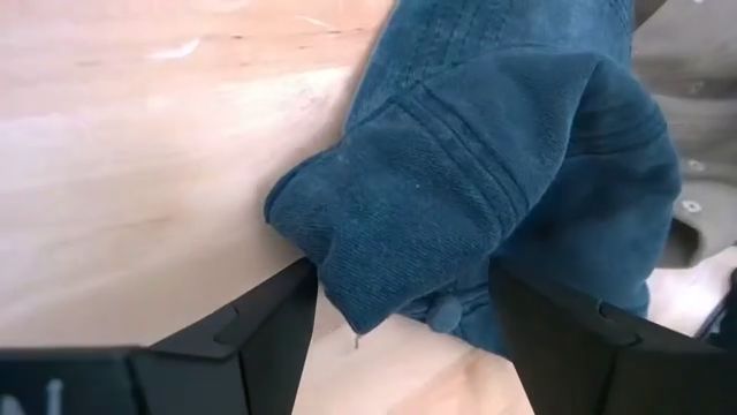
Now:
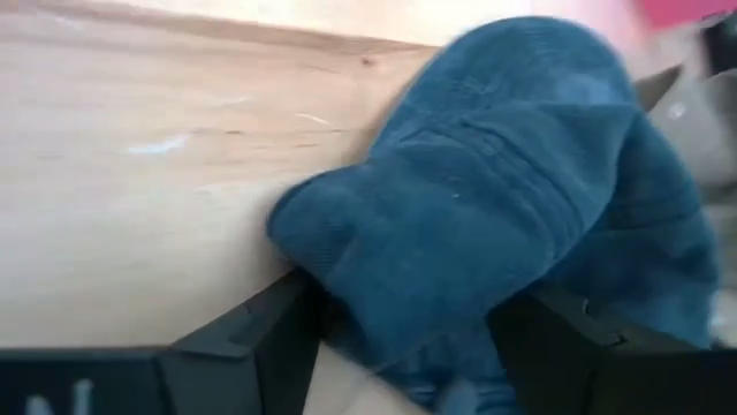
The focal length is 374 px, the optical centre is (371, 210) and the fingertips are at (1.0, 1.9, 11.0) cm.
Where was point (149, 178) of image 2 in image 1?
[170, 80]
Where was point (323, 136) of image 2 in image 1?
[320, 37]
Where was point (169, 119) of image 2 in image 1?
[181, 26]
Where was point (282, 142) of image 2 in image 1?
[283, 44]
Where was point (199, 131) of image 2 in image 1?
[208, 37]
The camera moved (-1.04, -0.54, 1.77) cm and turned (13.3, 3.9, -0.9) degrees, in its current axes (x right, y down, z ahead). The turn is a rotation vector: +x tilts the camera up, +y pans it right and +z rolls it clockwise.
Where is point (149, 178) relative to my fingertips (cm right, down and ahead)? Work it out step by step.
Same point in image 1: (170, 80)
Lens distortion: small
Corrected for the turn = (170, 80) rotated by (-13.3, -3.9, 0.9) degrees = (149, 165)
Shift in y = 165 - 178 = -13 px
Pixels from centre = 165 - 210 = -45 px
Depth = (focal length · move down - pixels from centre · move ahead) / shift = (374 · (-0.54) - (-45) · 1.77) / (-13) = (-201.96 - (-79.65)) / (-13) = -122.31 / (-13) = 9.4 cm
Right of the camera = (x - centre x) · depth / focal length = (149 - 371) · 9.4 / 374 = -5.6 cm
Down from the camera = (y - centre y) · depth / focal length = (178 - 210) · 9.4 / 374 = -0.8 cm
Offset = (right, down, depth) - fingertips = (-5.6, -0.8, 9.4) - (1.0, 1.9, 11.0) = (-6.6, -2.7, -1.6) cm
Between the fingers? no
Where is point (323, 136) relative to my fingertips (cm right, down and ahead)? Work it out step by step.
Same point in image 1: (320, 37)
Lens distortion: small
Corrected for the turn = (320, 37) rotated by (-13.3, -3.9, 0.9) degrees = (300, 132)
Shift in x = 300 - 323 = -23 px
Pixels from centre = 300 - 371 = -71 px
Depth = (focal length · move right - pixels from centre · move ahead) / shift = (374 · (-1.04) - (-71) · 1.77) / (-23) = (-388.96 - (-125.67)) / (-23) = -263.29 / (-23) = 11.4 cm
Right of the camera = (x - centre x) · depth / focal length = (323 - 371) · 11.4 / 374 = -1.5 cm
Down from the camera = (y - centre y) · depth / focal length = (136 - 210) · 11.4 / 374 = -2.3 cm
Offset = (right, down, depth) - fingertips = (-1.5, -2.3, 11.4) - (1.0, 1.9, 11.0) = (-2.5, -4.2, 0.4) cm
Between the fingers? no
